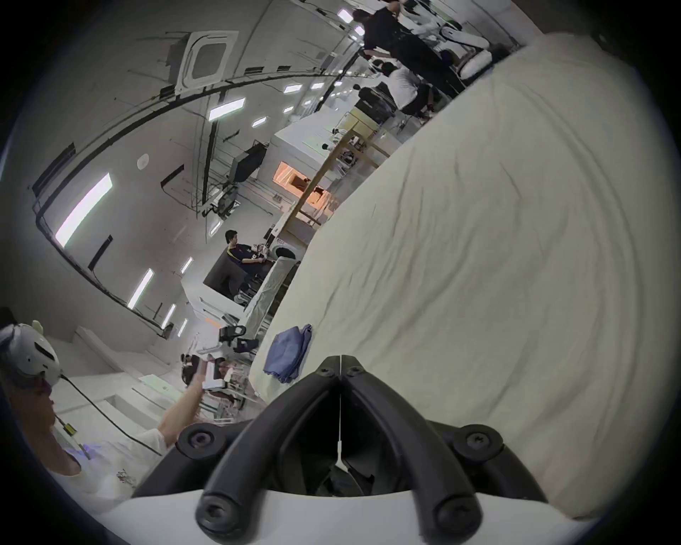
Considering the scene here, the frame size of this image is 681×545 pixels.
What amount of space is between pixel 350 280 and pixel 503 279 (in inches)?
14.95

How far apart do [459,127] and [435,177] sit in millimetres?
224

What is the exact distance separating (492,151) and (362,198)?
26.84 inches

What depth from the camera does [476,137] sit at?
323 mm

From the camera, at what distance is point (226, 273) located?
6.630 metres

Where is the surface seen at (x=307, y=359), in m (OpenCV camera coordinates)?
(-0.085, 0.221, 0.480)

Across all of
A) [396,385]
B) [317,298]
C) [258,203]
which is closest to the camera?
[396,385]

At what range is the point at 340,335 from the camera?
1.351ft

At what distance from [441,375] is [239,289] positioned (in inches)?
296.87

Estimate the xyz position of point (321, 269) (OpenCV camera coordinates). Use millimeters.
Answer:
(-82, -12, 839)

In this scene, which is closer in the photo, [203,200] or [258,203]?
[203,200]

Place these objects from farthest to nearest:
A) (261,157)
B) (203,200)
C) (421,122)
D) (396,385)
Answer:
(261,157), (203,200), (421,122), (396,385)

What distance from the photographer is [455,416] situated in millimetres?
140

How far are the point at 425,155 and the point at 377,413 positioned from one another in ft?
2.219

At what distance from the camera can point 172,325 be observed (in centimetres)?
594.4

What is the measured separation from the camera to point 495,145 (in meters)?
0.260

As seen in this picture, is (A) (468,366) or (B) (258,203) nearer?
(A) (468,366)

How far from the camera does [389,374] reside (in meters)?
0.245

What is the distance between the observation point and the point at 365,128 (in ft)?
19.807

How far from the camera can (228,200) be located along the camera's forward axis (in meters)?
6.879

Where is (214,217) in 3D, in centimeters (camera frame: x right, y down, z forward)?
(-506.1, -221.0, 689.3)

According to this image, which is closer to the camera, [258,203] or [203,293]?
[203,293]

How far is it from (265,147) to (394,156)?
767.9cm
